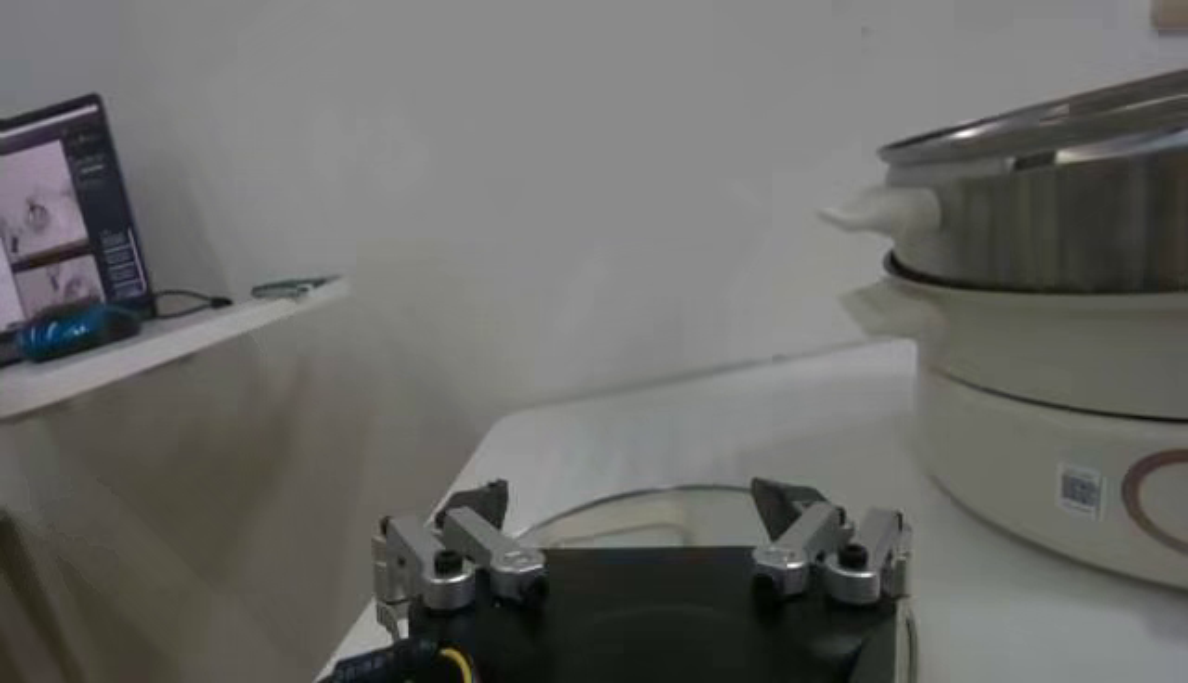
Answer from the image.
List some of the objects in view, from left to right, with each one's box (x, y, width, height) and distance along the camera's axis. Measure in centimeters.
white wall shelf: [0, 280, 349, 139], 35.1 cm
laptop: [0, 95, 156, 250], 69.6 cm
blue computer mouse: [17, 303, 124, 59], 45.8 cm
white electric cooker: [822, 71, 366, 517], 26.7 cm
stainless steel steamer pot: [822, 71, 366, 222], 24.3 cm

